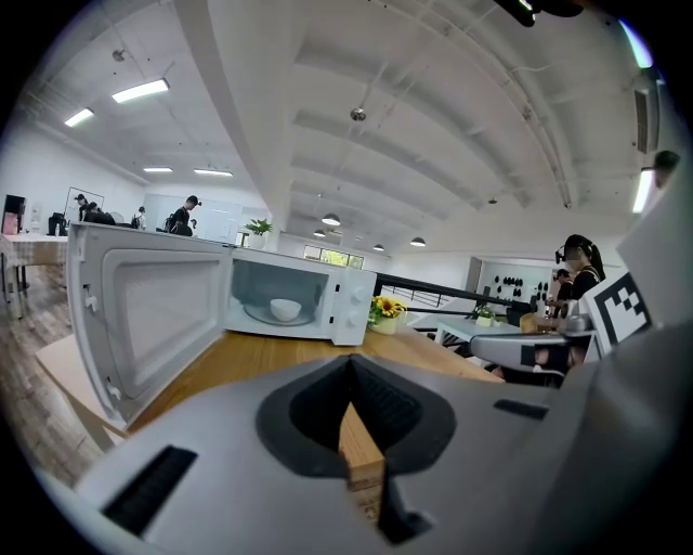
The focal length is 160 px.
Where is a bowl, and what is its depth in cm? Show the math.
Location: (285, 309)
Edges: (270, 310), (300, 310)
Apparent size = 300 − 270 = 30 px
True size ≈ 9.4 cm
Distance from the camera = focal length × true size ÷ apparent size = 160 × 9.4 ÷ 30 = 50.1 cm
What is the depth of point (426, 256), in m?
5.927
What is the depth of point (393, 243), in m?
6.280
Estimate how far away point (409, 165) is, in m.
3.088
